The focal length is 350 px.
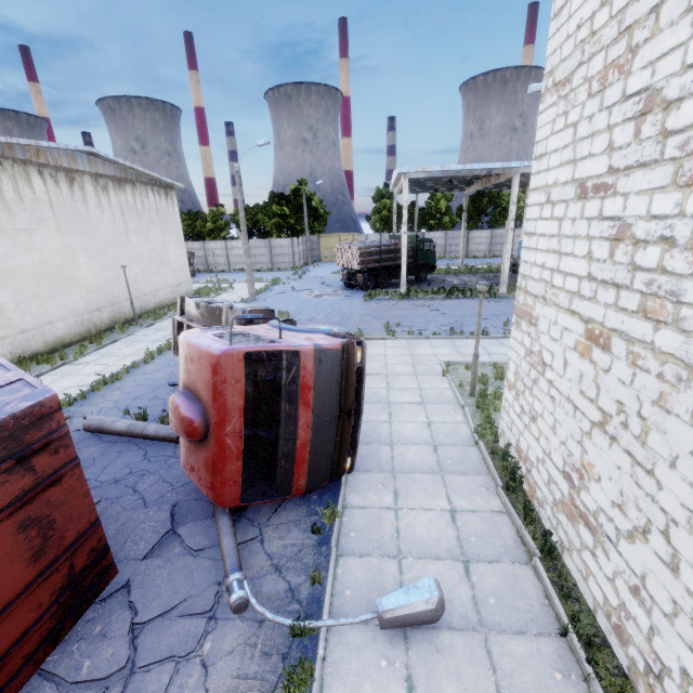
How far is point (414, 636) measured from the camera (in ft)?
14.5

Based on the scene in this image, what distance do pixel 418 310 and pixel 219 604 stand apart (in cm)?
1809

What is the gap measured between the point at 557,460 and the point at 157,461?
8.13m

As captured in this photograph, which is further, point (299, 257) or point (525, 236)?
point (299, 257)

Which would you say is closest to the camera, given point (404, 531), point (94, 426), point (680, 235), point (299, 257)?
point (680, 235)

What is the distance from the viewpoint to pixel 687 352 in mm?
3189

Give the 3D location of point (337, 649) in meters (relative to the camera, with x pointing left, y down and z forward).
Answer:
(0.11, 3.78, 4.32)

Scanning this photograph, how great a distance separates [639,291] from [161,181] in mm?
27000

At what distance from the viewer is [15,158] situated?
45.9ft

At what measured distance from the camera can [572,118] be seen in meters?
5.03

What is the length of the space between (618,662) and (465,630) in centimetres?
173

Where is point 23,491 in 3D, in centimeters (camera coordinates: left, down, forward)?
(372, 166, 399)

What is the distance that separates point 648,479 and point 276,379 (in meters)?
5.49

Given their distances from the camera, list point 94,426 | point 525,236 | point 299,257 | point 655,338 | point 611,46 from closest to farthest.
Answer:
point 655,338 < point 611,46 < point 525,236 < point 94,426 < point 299,257

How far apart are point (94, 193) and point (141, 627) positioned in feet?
67.1

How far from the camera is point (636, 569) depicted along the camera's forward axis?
384 cm

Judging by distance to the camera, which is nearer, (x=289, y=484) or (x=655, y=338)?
(x=655, y=338)

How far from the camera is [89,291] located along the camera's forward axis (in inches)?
690

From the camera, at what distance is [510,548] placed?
18.2 feet

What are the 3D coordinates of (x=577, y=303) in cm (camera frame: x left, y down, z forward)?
(-328, -61, 492)

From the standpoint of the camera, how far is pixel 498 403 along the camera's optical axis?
9594mm

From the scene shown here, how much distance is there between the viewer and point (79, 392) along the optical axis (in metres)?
11.6
